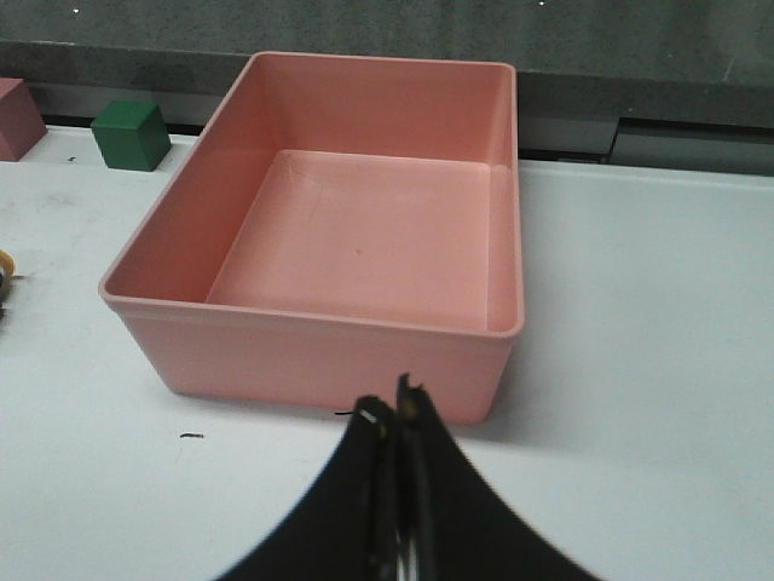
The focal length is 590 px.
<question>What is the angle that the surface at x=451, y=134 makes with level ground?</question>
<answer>Roughly 89 degrees</answer>
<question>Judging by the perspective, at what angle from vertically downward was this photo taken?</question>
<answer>Roughly 44 degrees</answer>
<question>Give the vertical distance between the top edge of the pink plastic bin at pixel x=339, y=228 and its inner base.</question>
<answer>Roughly 98 mm</answer>
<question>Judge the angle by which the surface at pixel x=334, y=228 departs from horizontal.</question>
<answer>Roughly 1 degree</answer>
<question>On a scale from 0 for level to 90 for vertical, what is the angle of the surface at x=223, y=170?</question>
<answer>Roughly 87 degrees</answer>
